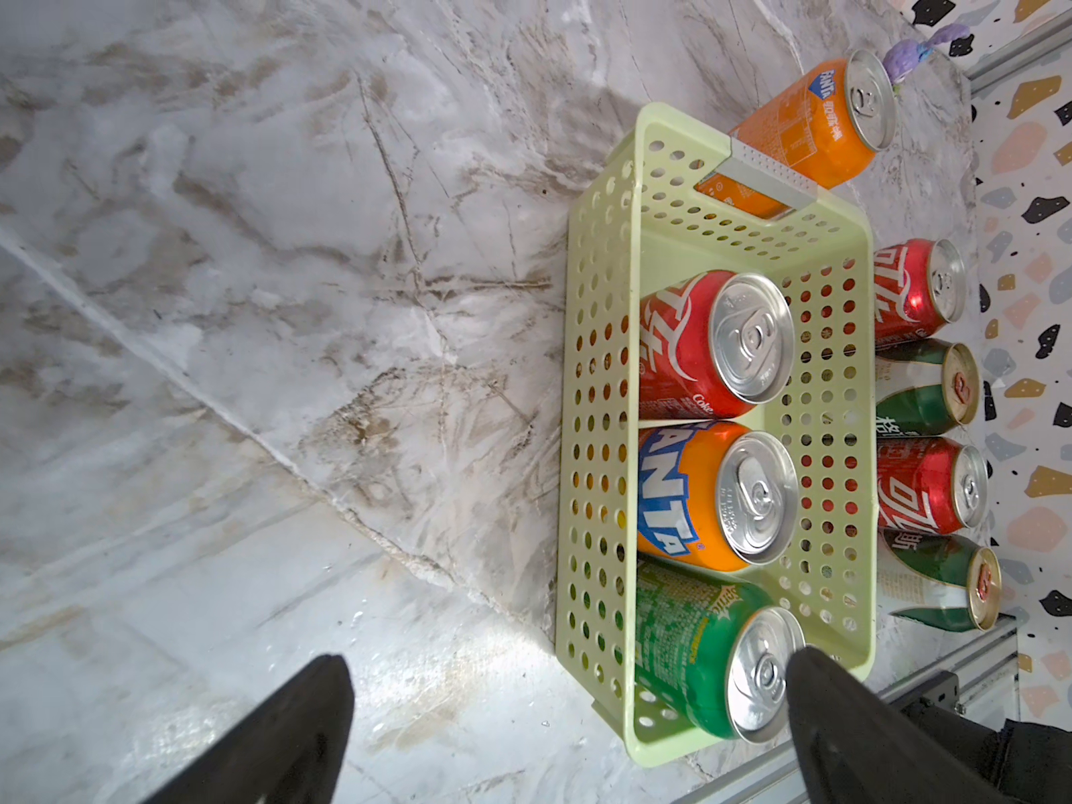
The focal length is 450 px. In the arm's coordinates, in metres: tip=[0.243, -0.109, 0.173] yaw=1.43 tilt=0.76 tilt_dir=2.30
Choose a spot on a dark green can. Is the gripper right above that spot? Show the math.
Dark green can: at (715, 646)
Going straight down, the gripper lands at: (404, 549)
Gap right in the image ≈ 0.104 m
Gap up in the image ≈ -0.032 m
Image right, in the arm's axes = (cos(yaw), sin(yaw)) = (cos(1.43), sin(1.43)) = (0.140, 0.990)
Image up, in the arm's axes = (-sin(yaw), cos(yaw)) = (-0.990, 0.140)
Move = gap right · image right + gap up · image up = 0.104 · (0.140, 0.990) + (-0.032) · (-0.990, 0.140) = (0.046, 0.098) m
New position = tip + move = (0.243, -0.109) + (0.046, 0.098) = (0.289, -0.011) m
Distance to move = √(0.046² + 0.098²) = 0.108 m
Lined up (within 0.02 m)? 0.108 ≥ 0.02, so no
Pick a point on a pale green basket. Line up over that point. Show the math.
Pale green basket: at (652, 232)
Going straight down, the gripper lands at: (404, 549)
Gap right in the image ≈ 0.161 m
Gap up in the image ≈ 0.192 m
Image right, in the arm's axes = (cos(yaw), sin(yaw)) = (cos(1.43), sin(1.43)) = (0.140, 0.990)
Image up, in the arm's axes = (-sin(yaw), cos(yaw)) = (-0.990, 0.140)
Move = gap right · image right + gap up · image up = 0.161 · (0.140, 0.990) + 0.192 · (-0.990, 0.140) = (-0.168, 0.186) m
New position = tip + move = (0.243, -0.109) + (-0.168, 0.186) = (0.075, 0.077) m
Distance to move = √((-0.168)² + 0.186²) = 0.251 m
Already lined up (within 0.02 m)? 0.251 ≥ 0.02, so no
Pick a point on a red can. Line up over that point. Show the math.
Red can: at (930, 470)
Going straight down, the gripper lands at: (404, 549)
Gap right in the image ≈ 0.324 m
Gap up in the image ≈ 0.034 m
Image right, in the arm's axes = (cos(yaw), sin(yaw)) = (cos(1.43), sin(1.43)) = (0.140, 0.990)
Image up, in the arm's axes = (-sin(yaw), cos(yaw)) = (-0.990, 0.140)
Move = gap right · image right + gap up · image up = 0.324 · (0.140, 0.990) + 0.034 · (-0.990, 0.140) = (0.012, 0.326) m
New position = tip + move = (0.243, -0.109) + (0.012, 0.326) = (0.255, 0.217) m
Distance to move = √(0.012² + 0.326²) = 0.326 m
Already lined up (within 0.02 m)? 0.326 ≥ 0.02, so no
